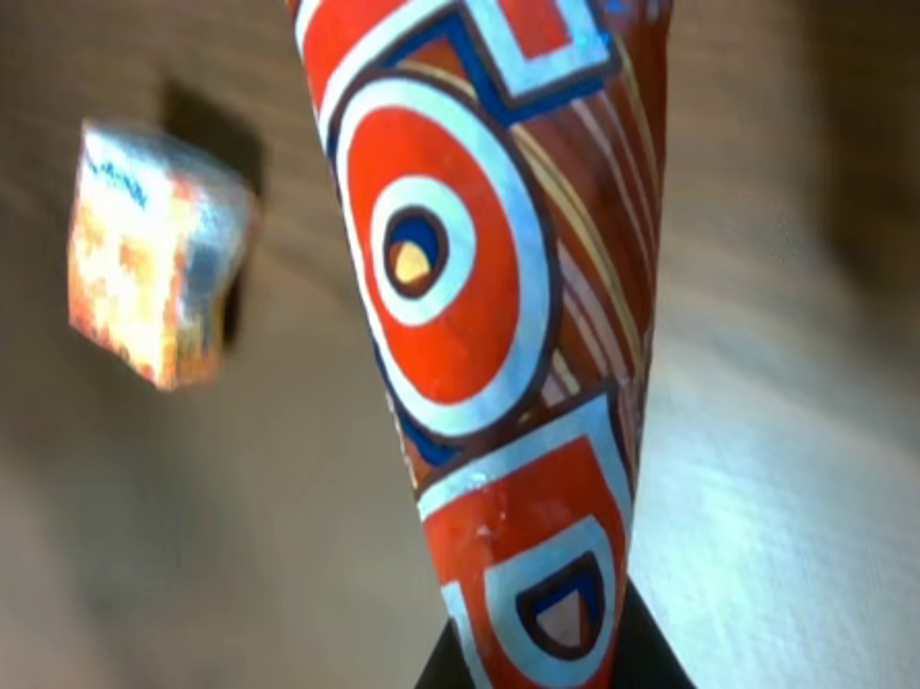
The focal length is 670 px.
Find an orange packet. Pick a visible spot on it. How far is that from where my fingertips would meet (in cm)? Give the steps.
Where the fingertips would meet: at (530, 614), depth ≈ 9.5 cm
Orange packet: at (147, 258), depth ≈ 21.6 cm
Ahead = object depth − fingertip depth = 21.6 − 9.5 = 12.1 cm
Right of the fingertips ≈ -12.5 cm
Down from the fingertips ≈ -7.0 cm
Straight-line distance = √(ahead² + right² + down²) = √(12.1² + (-12.5)² + (-7.0)²) = 18.8 cm
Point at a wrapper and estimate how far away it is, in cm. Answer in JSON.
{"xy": [498, 310], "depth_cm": 5.7}
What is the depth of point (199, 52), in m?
0.225
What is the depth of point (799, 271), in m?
0.155
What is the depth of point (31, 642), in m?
0.438
